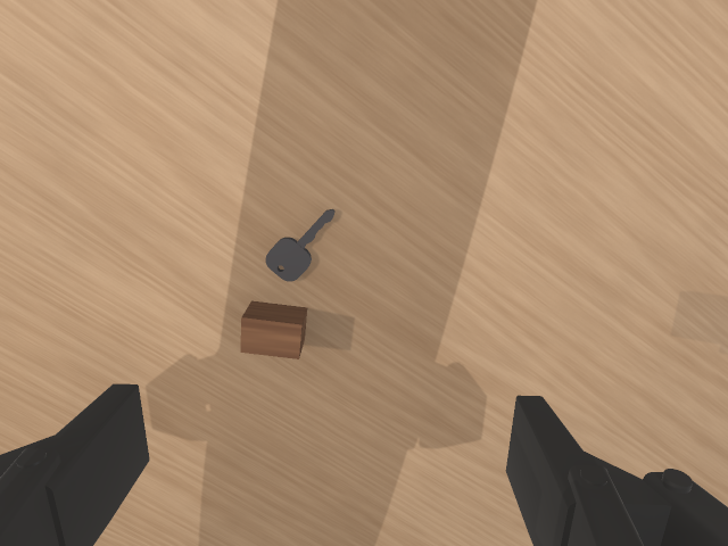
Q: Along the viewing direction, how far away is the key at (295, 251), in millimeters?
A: about 272 mm
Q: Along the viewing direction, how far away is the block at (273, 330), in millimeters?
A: about 268 mm
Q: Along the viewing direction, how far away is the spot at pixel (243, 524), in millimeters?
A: about 351 mm
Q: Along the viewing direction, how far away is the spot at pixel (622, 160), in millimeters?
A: about 253 mm
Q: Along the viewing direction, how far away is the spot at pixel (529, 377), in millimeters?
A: about 300 mm
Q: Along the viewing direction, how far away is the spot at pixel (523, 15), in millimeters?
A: about 231 mm
